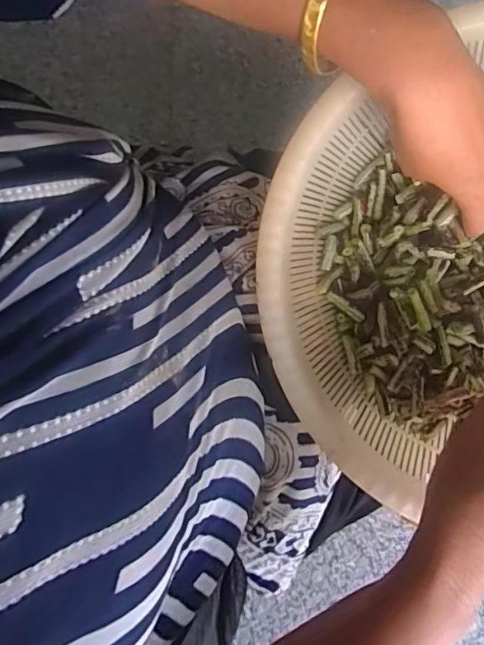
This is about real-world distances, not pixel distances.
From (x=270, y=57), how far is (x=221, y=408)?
0.692 metres

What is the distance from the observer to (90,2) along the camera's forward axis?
827 mm

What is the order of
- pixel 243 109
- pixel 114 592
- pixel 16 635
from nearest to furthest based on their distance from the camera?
pixel 16 635, pixel 114 592, pixel 243 109

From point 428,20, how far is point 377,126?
122mm

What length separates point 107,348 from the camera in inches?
8.06

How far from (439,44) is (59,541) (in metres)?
0.239

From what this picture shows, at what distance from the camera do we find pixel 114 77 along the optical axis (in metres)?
0.821

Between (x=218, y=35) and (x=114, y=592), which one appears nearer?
(x=114, y=592)

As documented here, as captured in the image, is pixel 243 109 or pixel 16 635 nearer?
pixel 16 635

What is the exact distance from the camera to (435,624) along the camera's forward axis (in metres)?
0.230

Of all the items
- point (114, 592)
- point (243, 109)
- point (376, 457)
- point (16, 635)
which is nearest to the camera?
point (16, 635)

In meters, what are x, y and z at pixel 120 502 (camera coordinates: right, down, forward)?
(-0.038, 0.059, 0.202)

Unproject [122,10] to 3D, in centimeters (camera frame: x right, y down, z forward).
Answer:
(-19.3, -53.0, 81.9)

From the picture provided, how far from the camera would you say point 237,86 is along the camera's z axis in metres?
0.775

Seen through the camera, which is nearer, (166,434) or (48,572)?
(48,572)

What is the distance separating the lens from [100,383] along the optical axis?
20.1 cm

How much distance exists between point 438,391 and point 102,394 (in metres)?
0.237

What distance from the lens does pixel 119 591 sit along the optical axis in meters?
0.203

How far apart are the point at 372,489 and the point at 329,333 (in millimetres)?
102

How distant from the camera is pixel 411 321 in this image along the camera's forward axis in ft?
1.085

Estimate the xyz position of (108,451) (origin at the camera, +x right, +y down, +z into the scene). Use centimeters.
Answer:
(-4.2, 4.2, 20.0)

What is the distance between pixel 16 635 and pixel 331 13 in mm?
245

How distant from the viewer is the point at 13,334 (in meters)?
0.177
